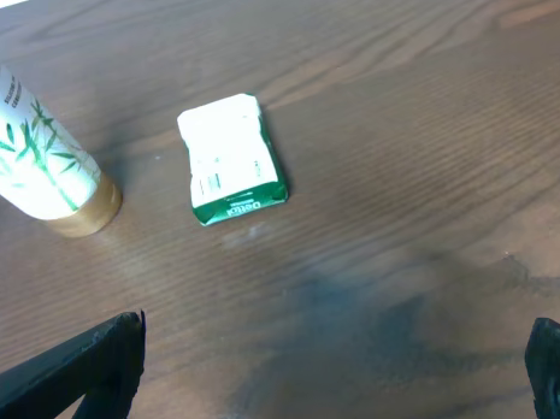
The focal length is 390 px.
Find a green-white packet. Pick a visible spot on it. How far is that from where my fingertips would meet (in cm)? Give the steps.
Where the fingertips would meet: pixel (332, 348), depth ≈ 9.5 cm
Green-white packet: pixel (231, 160), depth ≈ 24.4 cm
Ahead = object depth - fingertip depth = 24.4 - 9.5 = 14.9 cm
Right of the fingertips ≈ -6.3 cm
Down from the fingertips ≈ -6.3 cm
Distance = √(ahead² + right² + down²) = √(14.9² + (-6.3)² + (-6.3)²) = 17.4 cm
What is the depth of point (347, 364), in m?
0.19
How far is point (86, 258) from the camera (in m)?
0.25
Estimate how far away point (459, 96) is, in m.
0.29
